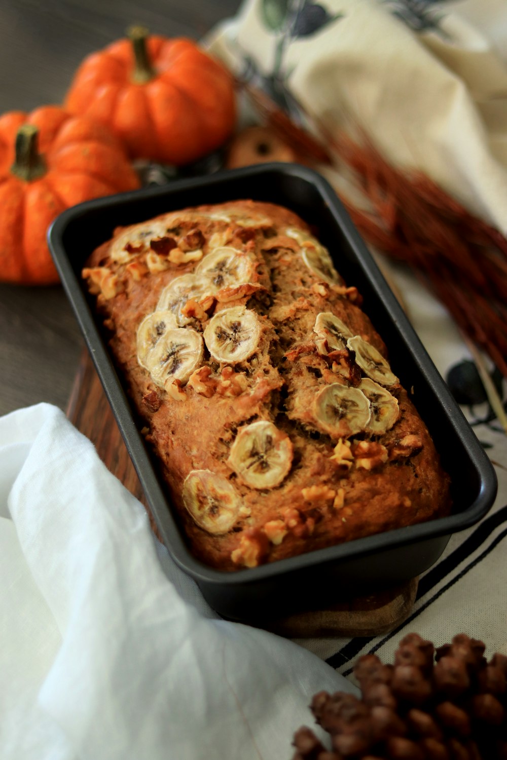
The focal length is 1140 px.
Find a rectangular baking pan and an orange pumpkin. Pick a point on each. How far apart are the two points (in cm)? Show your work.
Rectangular baking pan: pixel (406, 361), depth ≈ 48.1 cm
Orange pumpkin: pixel (156, 97), depth ≈ 61.4 cm
Difference in the image plane ≈ 18.6 cm
Depth difference = 61.4 − 48.1 = 13.3 cm
Straight-line distance = √(difference in the image plane² + depth difference²) = √(18.6² + 13.3²) = 22.9 cm
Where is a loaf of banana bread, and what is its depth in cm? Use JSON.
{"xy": [262, 386], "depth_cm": 45.0}
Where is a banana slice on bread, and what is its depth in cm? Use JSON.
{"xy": [261, 454], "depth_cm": 44.3}
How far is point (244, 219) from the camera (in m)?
0.51
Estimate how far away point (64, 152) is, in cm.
57.6
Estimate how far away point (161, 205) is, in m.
0.54
